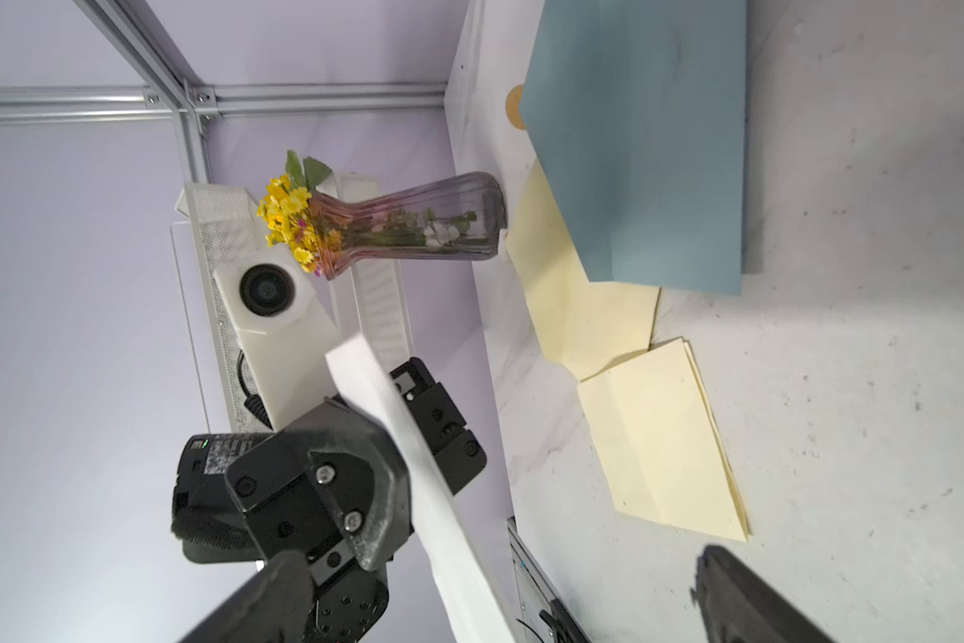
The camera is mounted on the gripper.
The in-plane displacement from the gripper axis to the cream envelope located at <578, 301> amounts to 6.8 centimetres right and 4.7 centimetres down.
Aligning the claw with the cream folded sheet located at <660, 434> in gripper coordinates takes 10.6 centimetres right and 8.8 centimetres down.
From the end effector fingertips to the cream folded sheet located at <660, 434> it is 20.7 centimetres.
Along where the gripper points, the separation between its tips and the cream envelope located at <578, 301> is 27.0 centimetres.
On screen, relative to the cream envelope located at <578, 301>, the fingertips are lower.
